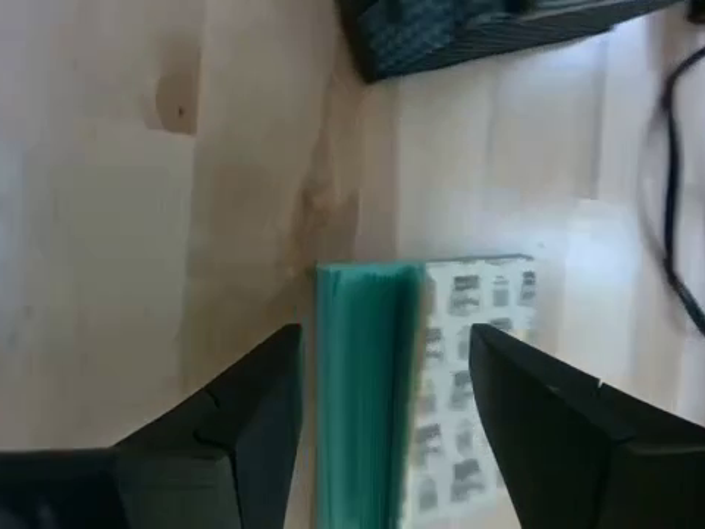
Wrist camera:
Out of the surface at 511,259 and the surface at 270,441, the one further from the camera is the surface at 511,259.
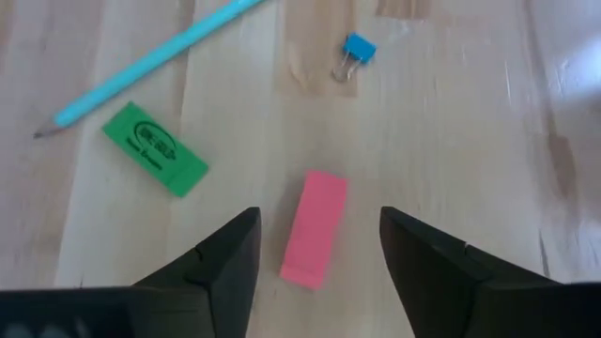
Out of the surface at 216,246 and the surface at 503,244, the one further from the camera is the surface at 503,244.
